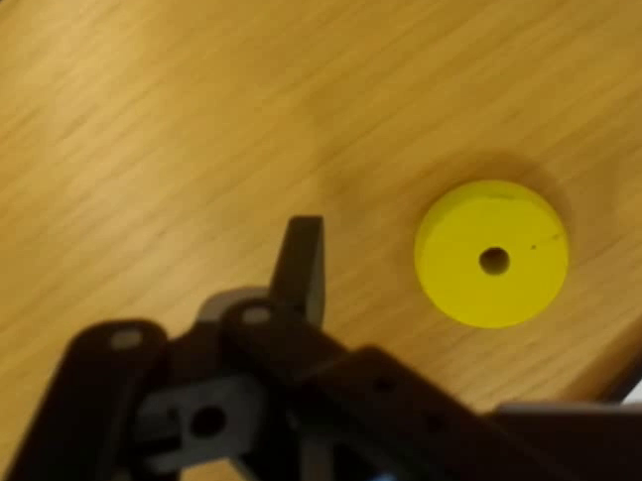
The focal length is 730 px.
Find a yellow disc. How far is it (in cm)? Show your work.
Location: (460, 282)
Endpoints: (414, 254), (569, 254)
Size in pixels = 569 − 414 = 155 px
Actual size ≈ 3.7 cm
Distance = focal length × actual size / size in pixels = 730 × 3.7 / 155 = 17.4 cm
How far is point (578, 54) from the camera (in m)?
0.166
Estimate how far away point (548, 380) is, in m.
0.192
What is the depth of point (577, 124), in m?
0.171
